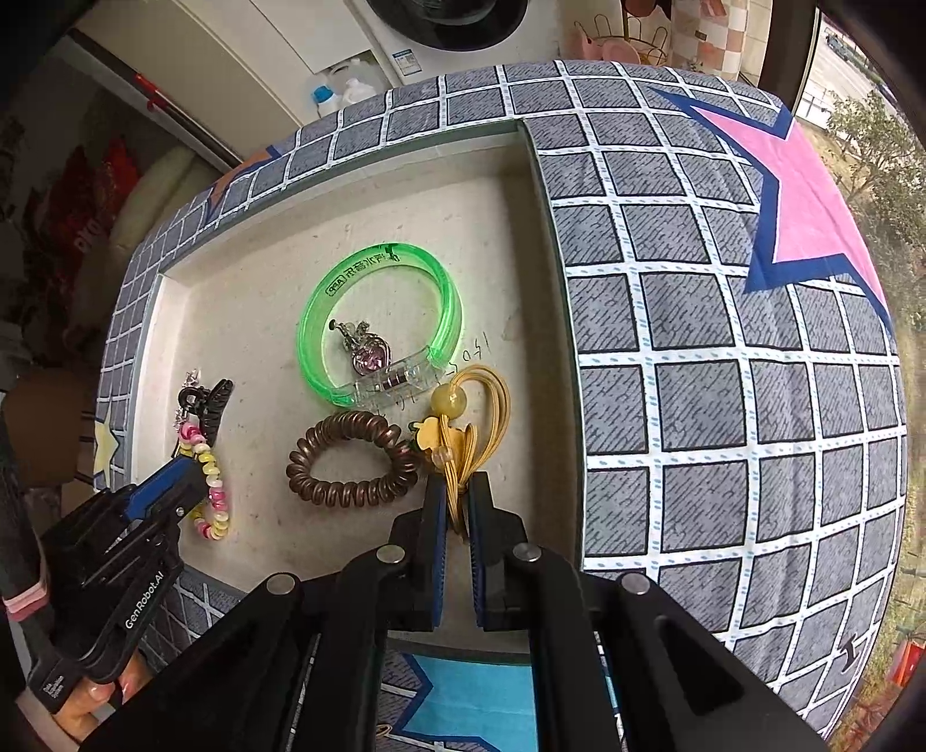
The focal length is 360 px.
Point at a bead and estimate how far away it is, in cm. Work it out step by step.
Position in the image: (448, 400)
Opposite edges: (431, 395), (466, 406)
Span in pixels = √((466 - 431)² + (406 - 395)²) = 37 px
Actual span ≈ 1.4 cm
Distance = focal length · actual span / span in pixels = 360 · 1.4 / 37 = 13.6 cm
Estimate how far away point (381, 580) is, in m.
0.068
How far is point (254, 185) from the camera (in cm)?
22.8
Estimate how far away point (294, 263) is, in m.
0.187
